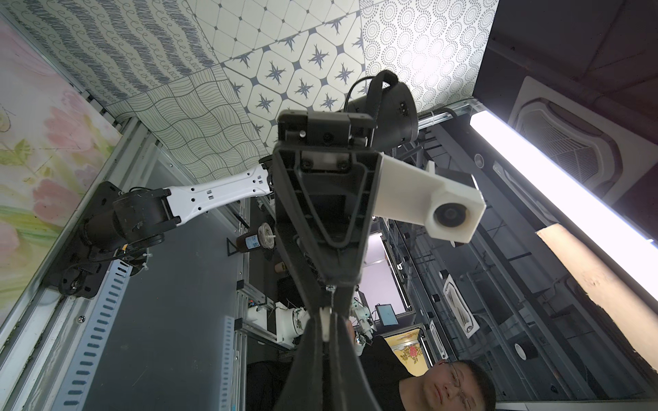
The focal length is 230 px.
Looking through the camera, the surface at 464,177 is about 17.1 cm away.
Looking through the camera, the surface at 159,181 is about 60.8 cm away.
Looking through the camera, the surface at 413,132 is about 22.8 cm away.
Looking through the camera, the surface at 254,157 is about 75.7 cm away.
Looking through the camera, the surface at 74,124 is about 43.8 cm away.
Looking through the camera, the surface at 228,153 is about 72.7 cm away.
